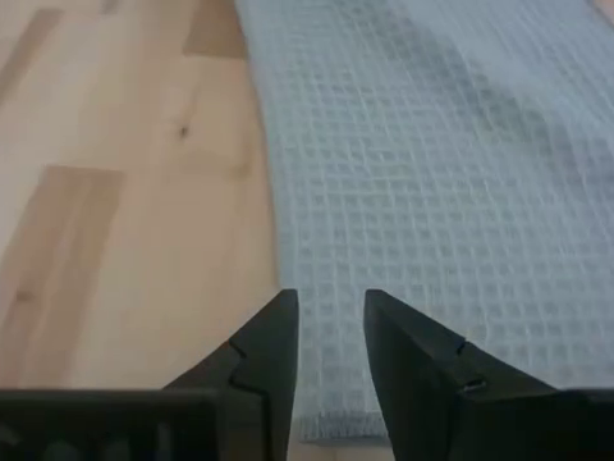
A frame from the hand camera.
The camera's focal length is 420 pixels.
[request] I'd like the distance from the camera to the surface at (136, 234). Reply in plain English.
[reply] The surface at (136, 234) is at a depth of 6.5 inches.
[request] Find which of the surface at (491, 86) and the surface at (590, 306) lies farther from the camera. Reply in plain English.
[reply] From the camera's viewpoint, the farther of the surface at (491, 86) and the surface at (590, 306) is the surface at (491, 86).
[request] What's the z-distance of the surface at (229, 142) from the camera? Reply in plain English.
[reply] The surface at (229, 142) sits 7.3 inches from the camera.
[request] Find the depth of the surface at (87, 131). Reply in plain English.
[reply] The surface at (87, 131) lies at roughly 7.3 inches from the camera.
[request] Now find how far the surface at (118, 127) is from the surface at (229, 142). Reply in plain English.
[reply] The segment joining the surface at (229, 142) and the surface at (118, 127) has a length of 2.1 inches.
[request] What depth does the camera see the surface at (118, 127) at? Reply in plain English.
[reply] From where the picture was taken, the surface at (118, 127) is about 7.4 inches away.
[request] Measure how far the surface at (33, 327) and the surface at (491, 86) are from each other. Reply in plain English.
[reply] The Euclidean distance from the surface at (33, 327) to the surface at (491, 86) measures 8.9 inches.
